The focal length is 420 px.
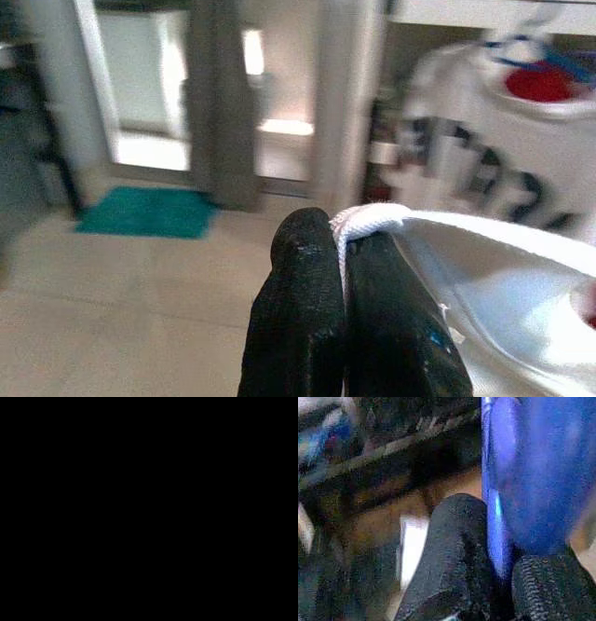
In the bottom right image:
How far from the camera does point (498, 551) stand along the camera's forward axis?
0.242ft

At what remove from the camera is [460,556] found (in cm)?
7.3

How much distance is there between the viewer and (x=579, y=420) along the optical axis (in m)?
0.063

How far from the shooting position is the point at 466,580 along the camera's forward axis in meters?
0.069

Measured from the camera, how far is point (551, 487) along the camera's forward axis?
0.065m

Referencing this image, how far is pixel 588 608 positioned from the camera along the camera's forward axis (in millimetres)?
63

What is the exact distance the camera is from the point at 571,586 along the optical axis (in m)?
0.066

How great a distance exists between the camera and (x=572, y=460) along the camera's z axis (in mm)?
67

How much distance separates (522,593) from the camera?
0.067 m
